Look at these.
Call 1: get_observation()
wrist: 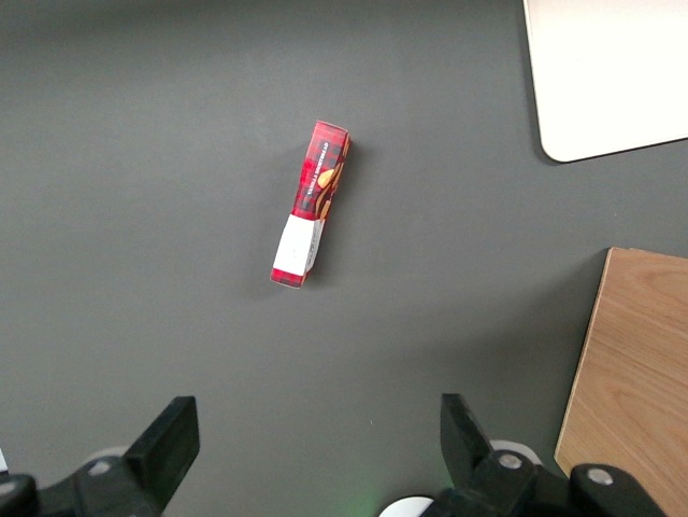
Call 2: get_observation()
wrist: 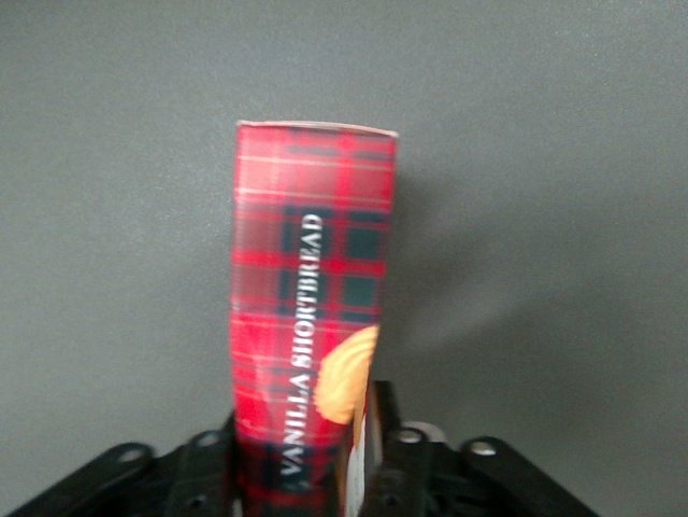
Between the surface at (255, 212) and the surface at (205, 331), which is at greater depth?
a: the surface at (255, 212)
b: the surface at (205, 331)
b

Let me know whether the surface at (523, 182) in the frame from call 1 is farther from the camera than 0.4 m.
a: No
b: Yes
b

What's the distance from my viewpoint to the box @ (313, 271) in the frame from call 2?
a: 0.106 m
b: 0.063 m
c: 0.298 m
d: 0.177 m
a

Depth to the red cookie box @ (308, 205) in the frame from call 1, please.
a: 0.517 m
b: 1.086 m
a

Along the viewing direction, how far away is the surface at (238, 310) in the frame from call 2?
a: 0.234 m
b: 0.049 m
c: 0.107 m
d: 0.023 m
c

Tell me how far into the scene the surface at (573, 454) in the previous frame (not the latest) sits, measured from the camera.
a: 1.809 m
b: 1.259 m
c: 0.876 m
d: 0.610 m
d

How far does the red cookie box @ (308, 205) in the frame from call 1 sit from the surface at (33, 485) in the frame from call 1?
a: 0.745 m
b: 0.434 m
b

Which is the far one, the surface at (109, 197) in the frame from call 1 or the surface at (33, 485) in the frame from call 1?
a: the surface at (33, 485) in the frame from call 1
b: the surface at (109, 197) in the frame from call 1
b

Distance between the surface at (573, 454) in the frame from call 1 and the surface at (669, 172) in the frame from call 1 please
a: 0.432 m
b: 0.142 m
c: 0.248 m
a

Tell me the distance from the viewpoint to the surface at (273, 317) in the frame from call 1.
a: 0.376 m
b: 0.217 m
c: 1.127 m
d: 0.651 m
d

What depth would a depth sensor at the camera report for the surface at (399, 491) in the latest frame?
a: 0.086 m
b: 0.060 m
a

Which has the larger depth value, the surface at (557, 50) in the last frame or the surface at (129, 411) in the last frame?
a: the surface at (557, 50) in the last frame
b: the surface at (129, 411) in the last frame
b

